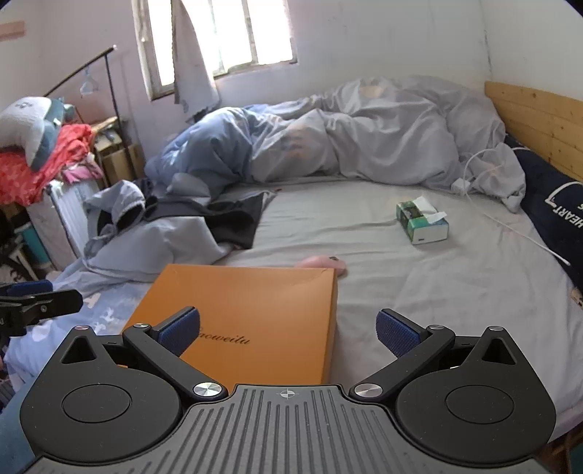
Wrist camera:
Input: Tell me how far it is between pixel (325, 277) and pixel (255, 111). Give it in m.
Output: Around 1.125 metres
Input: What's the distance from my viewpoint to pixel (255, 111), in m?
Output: Around 1.230 metres
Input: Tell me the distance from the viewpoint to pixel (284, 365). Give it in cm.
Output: Around 26.9 centimetres
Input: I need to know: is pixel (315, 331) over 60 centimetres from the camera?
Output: No
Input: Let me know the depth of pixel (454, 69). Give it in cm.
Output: Around 105.0 centimetres
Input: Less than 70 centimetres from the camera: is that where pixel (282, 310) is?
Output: Yes
